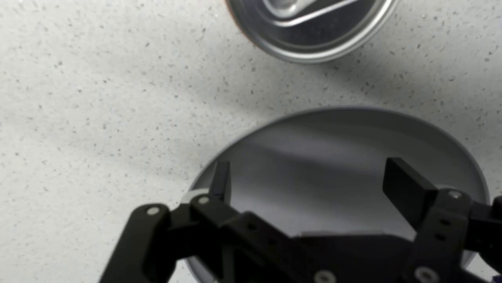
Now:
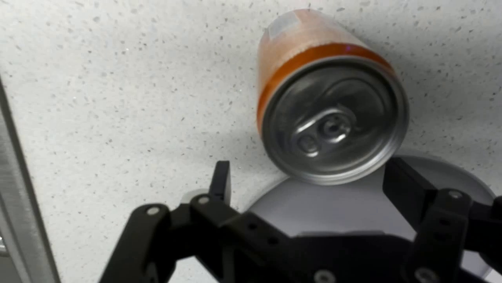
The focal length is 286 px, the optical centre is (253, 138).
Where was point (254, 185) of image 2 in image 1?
[223, 139]
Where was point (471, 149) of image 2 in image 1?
[460, 118]
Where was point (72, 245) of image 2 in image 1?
[6, 197]
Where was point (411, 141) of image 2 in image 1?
[398, 103]
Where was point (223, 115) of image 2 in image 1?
[194, 45]
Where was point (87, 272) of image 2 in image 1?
[21, 233]
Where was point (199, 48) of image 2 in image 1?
out of view
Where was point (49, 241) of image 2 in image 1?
out of view
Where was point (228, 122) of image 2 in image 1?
[199, 55]
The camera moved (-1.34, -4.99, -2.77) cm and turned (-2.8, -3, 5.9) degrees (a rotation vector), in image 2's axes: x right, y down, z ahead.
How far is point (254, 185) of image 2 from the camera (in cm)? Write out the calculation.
In image 1: (223, 139)
Lens distortion: small
Without the rotation = (223, 139) rotated by (2.8, 3, -5.9) degrees = (238, 127)
Parallax in y = 127 - 185 = -58 px
Pixels from centre = 127 - 138 = -11 px
Depth = (focal length * move down - pixels from centre * move ahead) / parallax = (286 * (-4.99) - (-11) * (-2.77)) / (-58) = (-1427.14 - 30.47) / (-58) = -1457.61 / (-58) = 25.1 cm
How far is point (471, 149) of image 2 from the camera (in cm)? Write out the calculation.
In image 1: (460, 118)
Lens distortion: small
Without the rotation = (460, 118) rotated by (2.8, 3, -5.9) degrees = (481, 80)
Parallax in y = 80 - 149 = -69 px
Pixels from centre = 80 - 138 = -58 px
Depth = (focal length * move down - pixels from centre * move ahead) / parallax = (286 * (-4.99) - (-58) * (-2.77)) / (-69) = (-1427.14 - 160.66) / (-69) = -1587.8 / (-69) = 23.0 cm
